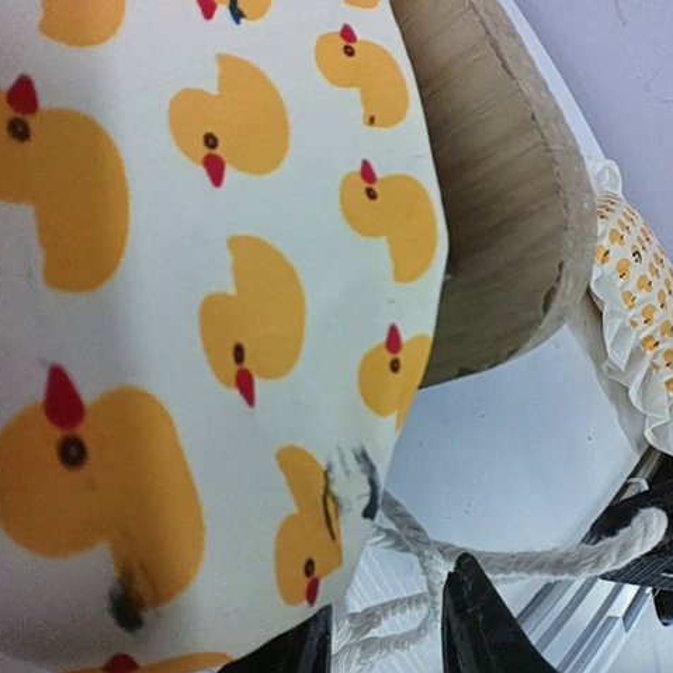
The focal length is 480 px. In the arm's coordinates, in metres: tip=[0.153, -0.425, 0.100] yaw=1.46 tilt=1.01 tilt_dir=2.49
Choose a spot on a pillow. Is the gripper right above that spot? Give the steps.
Pillow: at (651, 333)
Spot straight below the gripper: (232, 542)
Offset right in the image ≈ 0.291 m
Offset up in the image ≈ 0.135 m
Image right, in the arm's axes = (cos(yaw), sin(yaw)) = (cos(1.46), sin(1.46)) = (0.111, 0.994)
Image up, in the arm's axes = (-sin(yaw), cos(yaw)) = (-0.994, 0.111)
Move = offset right * image right + offset up * image up = 0.291 * (0.111, 0.994) + 0.135 * (-0.994, 0.111) = (-0.102, 0.304) m
New position = tip + move = (0.153, -0.425) + (-0.102, 0.304) = (0.051, -0.121) m
Distance to move = sqrt((-0.102)^2 + 0.304^2) = 0.321 m
Lined up (within 0.02 m)? 0.321 >= 0.02, so no
